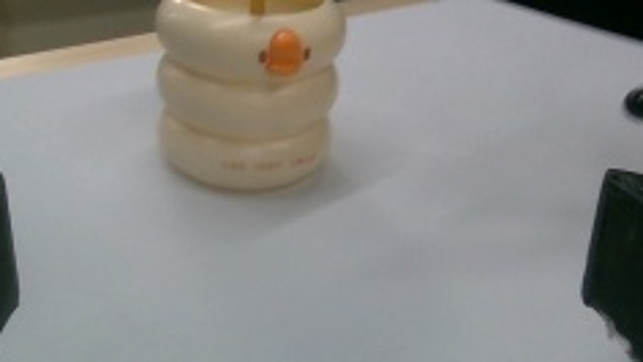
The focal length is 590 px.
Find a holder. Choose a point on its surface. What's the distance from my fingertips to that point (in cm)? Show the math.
Where the fingertips would meet: pixel (291, 191), depth ~ 11.4 cm
Holder: pixel (249, 99), depth ~ 29.7 cm
Ahead = object depth - fingertip depth = 29.7 - 11.4 = 18.3 cm
Right of the fingertips ~ -0.6 cm
Down from the fingertips ~ -3.4 cm
Total distance = sqrt(ahead**2 + right**2 + down**2) = sqrt(18.3**2 + (-0.6)**2 + (-3.4)**2) = 18.6 cm
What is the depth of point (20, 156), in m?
0.352
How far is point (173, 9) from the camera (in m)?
0.300
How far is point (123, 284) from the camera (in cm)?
26.2
